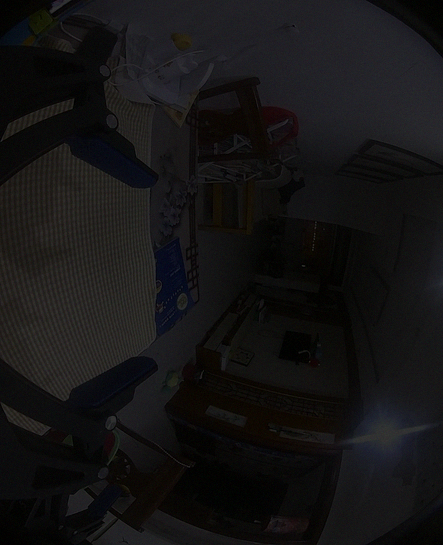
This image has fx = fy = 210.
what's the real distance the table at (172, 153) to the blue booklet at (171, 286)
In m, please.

approximately 0.40m

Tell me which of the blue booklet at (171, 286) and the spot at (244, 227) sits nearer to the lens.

the blue booklet at (171, 286)

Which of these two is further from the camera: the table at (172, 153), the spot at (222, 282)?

the spot at (222, 282)

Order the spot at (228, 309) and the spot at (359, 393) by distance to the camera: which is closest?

the spot at (359, 393)

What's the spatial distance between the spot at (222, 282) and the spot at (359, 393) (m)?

approximately 2.68m

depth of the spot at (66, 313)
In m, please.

approximately 0.32m

